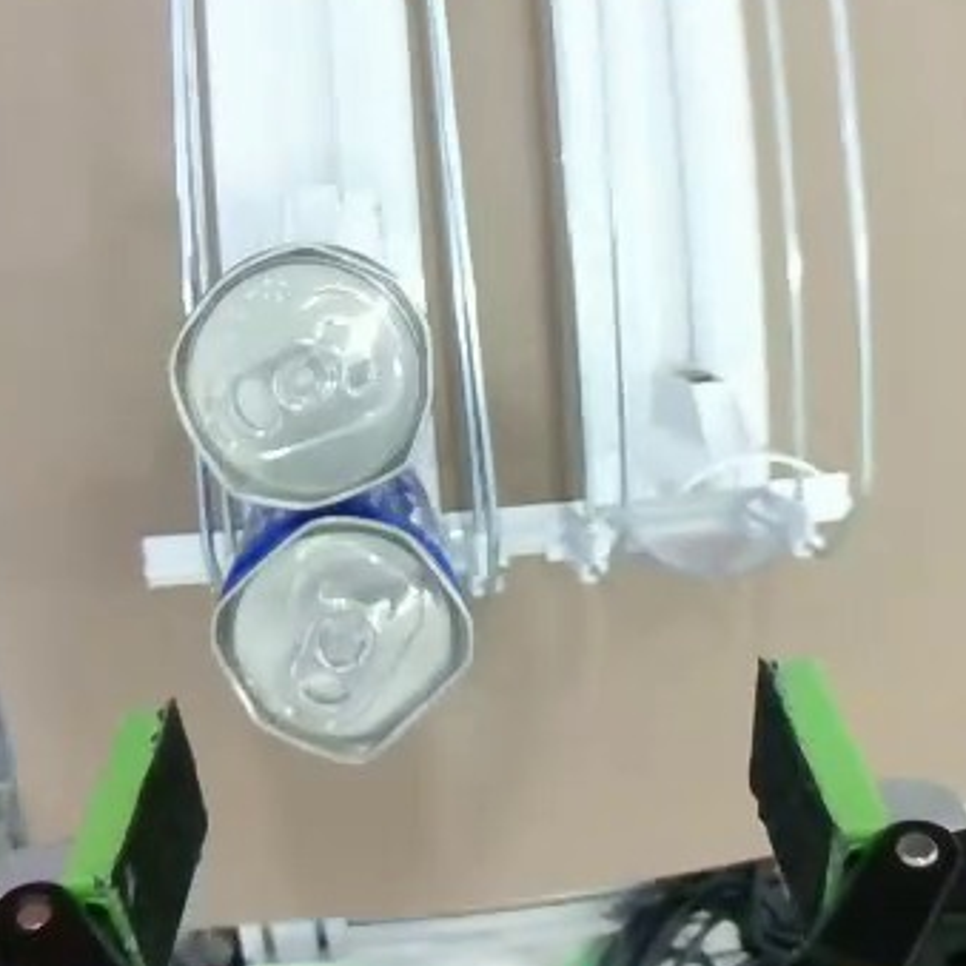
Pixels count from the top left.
In this image, is the can at x=297, y=369 narrower than 0.02 metres? Reply YES or NO. NO
I want to know how far the can at x=297, y=369 is from the camera. Roughly is fine. roughly 0.20 metres
